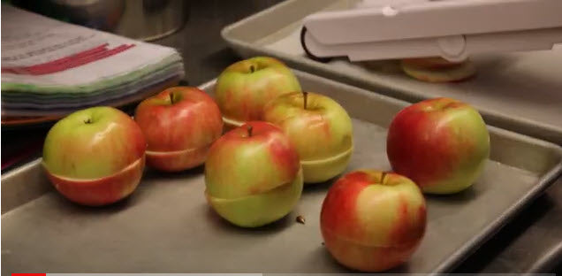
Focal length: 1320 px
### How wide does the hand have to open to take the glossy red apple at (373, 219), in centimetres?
Somewhere near 7.7 cm.

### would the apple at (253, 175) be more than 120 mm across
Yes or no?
No

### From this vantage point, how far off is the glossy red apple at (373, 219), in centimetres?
Roughly 94.2 cm.

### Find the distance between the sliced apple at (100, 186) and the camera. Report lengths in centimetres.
103.6 cm.

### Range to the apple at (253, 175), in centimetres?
The depth is 99.5 cm.

